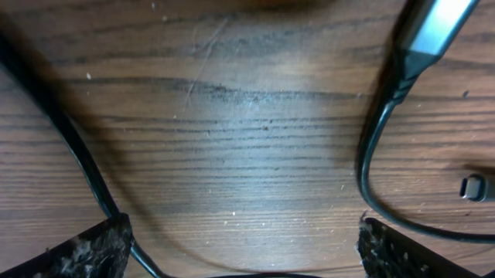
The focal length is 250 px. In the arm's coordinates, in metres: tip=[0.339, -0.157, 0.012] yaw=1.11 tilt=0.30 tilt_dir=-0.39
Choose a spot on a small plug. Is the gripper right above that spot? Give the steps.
Small plug: pixel (476, 188)
Spot straight below the gripper: (245, 186)
Offset right in the image ≈ 0.091 m
Offset up in the image ≈ 0.010 m
Image right, in the arm's axes = (cos(yaw), sin(yaw)) = (cos(1.11), sin(1.11)) = (0.445, 0.896)
Image up, in the arm's axes = (-sin(yaw), cos(yaw)) = (-0.896, 0.445)
Move = offset right · image right + offset up · image up = 0.091 · (0.445, 0.896) + 0.010 · (-0.896, 0.445) = (0.032, 0.086) m
New position = tip + move = (0.339, -0.157) + (0.032, 0.086) = (0.371, -0.071) m
Length of the move = √(0.032² + 0.086²) = 0.092 m
Lined up (within 0.02 m)? 0.092 ≥ 0.02, so no
